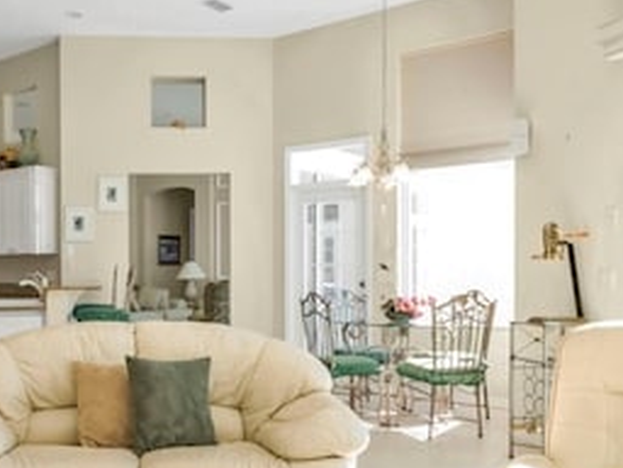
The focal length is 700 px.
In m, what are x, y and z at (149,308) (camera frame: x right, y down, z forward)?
(-1.78, 0.81, 7.42)

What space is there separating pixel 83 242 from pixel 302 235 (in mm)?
2298

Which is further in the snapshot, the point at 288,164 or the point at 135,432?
the point at 288,164

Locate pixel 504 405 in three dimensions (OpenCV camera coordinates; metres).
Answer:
(1.58, 1.50, 6.34)

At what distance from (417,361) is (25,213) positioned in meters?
4.28

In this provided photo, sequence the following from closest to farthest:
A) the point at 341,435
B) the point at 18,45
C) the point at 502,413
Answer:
the point at 341,435 < the point at 502,413 < the point at 18,45

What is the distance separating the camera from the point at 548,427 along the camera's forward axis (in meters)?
2.84

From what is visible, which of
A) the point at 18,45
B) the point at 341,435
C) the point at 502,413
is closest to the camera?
the point at 341,435

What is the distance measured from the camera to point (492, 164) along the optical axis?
21.8 feet

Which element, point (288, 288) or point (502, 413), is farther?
point (288, 288)

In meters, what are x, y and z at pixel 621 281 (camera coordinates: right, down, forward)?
(1.69, 0.30, 4.45)

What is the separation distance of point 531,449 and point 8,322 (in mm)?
4889

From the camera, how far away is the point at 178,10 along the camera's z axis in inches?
266

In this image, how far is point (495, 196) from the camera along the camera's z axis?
669 centimetres

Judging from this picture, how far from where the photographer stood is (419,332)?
22.1 feet

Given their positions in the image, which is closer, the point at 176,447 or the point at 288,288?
the point at 176,447

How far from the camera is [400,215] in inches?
269

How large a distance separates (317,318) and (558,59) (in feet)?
10.2

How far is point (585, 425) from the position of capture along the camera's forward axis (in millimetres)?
2777

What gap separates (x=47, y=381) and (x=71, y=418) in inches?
8.1

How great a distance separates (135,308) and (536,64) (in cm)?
437

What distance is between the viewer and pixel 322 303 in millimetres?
6798

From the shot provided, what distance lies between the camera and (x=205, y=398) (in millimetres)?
2952
